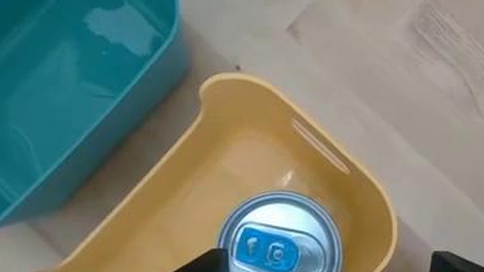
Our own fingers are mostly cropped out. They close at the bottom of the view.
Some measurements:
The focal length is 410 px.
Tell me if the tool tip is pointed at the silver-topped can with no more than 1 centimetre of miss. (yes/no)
no
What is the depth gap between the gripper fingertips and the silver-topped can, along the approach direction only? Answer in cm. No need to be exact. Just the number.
5
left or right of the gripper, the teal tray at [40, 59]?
left
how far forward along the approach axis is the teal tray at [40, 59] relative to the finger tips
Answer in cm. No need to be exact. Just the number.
22
